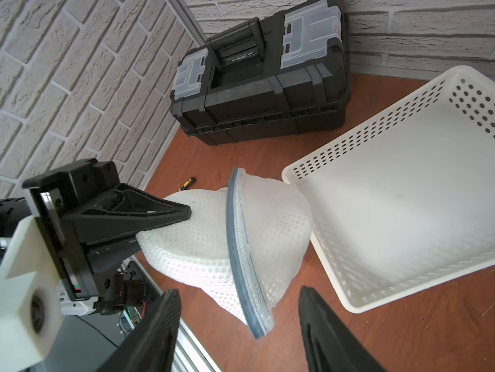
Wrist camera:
**Question:** Toward which side of the frame must the white perforated basket at (425,190) be moved to get to the black toolbox at (264,83)? Say left or right.
**Answer:** left

**Question:** Compared with the black toolbox at (264,83), is the white perforated basket at (425,190) down or up in the picture?
**Answer:** down

**Question:** Does a 800 mm forward stroke of the gripper carry the fingertips past the black toolbox at (264,83)? Write 1 for yes and 0 for no.
**Answer:** 1

